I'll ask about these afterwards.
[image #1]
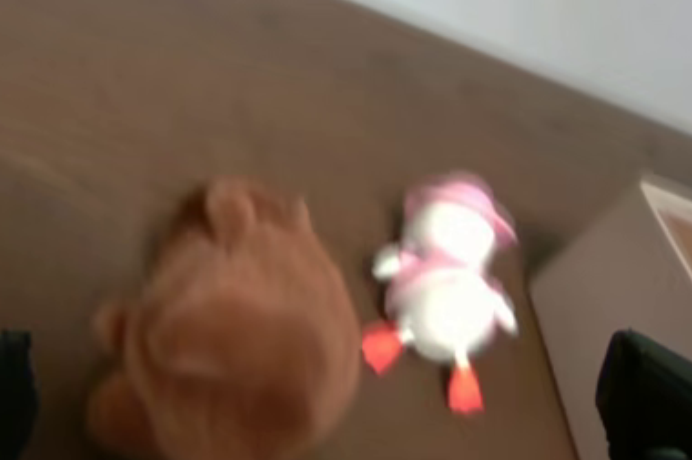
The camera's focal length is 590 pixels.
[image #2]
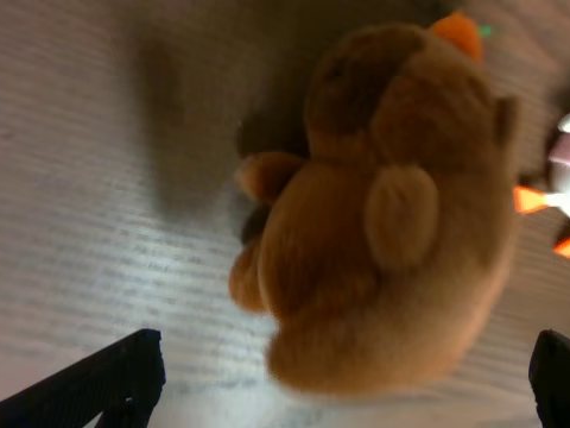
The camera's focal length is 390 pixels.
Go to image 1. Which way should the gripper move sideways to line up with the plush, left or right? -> Left
